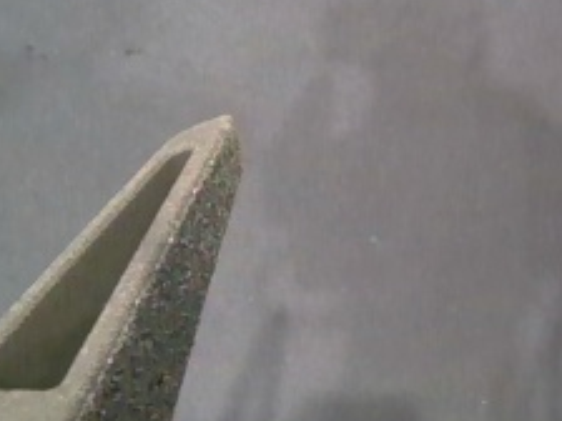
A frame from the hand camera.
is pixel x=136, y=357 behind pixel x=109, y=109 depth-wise Nope.
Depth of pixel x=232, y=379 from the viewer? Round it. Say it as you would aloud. Twenty-nine centimetres.
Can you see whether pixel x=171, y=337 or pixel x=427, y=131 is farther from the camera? Pixel x=427, y=131.
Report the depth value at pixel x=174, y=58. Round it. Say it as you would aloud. Thirty-one centimetres.
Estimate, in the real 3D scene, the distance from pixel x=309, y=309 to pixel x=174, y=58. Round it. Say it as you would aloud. Ten centimetres.
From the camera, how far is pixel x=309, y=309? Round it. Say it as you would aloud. Twenty-nine centimetres.
